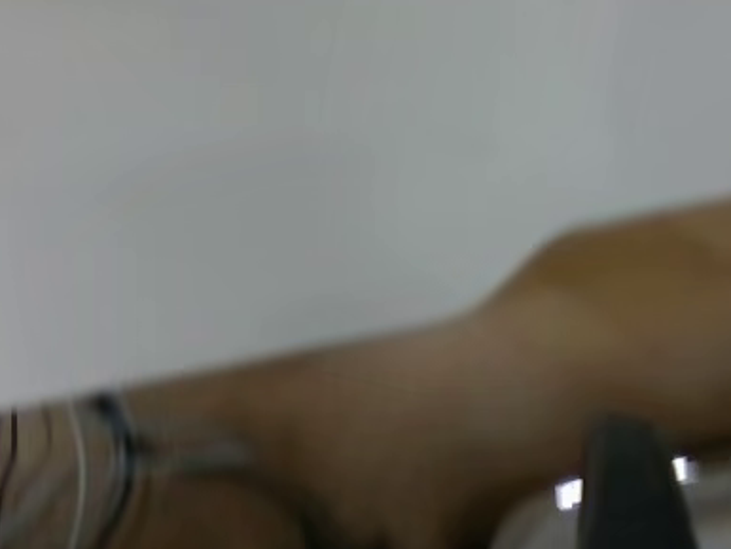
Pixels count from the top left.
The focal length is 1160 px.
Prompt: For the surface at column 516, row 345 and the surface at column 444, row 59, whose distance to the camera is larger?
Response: The surface at column 516, row 345

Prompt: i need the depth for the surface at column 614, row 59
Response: 43.4 centimeters

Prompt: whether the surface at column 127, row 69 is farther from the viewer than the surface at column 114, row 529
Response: Nope

